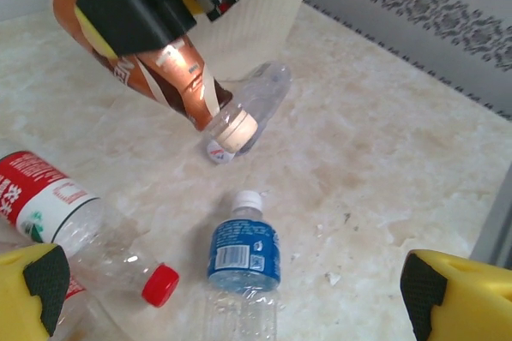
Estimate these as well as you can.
Query: Along the approach direction, how far is the bottle near column 11, row 181 past the fingertips? Use a full sentence.
Result: The fingertips would come level with the bottle near column 11, row 181 after a forward move of 17.4 cm.
Query: Should the hand be moved left or right to match up with the bottle near column 11, row 181? Use a full sentence.
Result: With the gripper as reference, the bottle near column 11, row 181 sits to the left.
